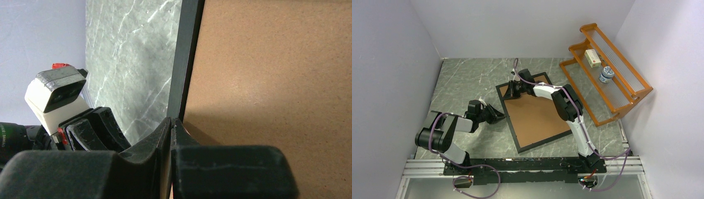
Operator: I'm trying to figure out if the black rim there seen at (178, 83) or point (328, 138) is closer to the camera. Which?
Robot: point (328, 138)
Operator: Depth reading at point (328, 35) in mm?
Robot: about 70 mm
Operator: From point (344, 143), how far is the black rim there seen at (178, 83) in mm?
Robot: about 106 mm
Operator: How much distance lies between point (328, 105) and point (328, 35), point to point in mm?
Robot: about 28 mm
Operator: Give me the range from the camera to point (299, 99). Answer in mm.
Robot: about 82 mm
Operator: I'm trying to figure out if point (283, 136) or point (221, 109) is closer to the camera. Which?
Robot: point (283, 136)
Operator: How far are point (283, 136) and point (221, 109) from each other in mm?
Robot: about 41 mm
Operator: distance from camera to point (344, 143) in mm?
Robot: about 71 mm
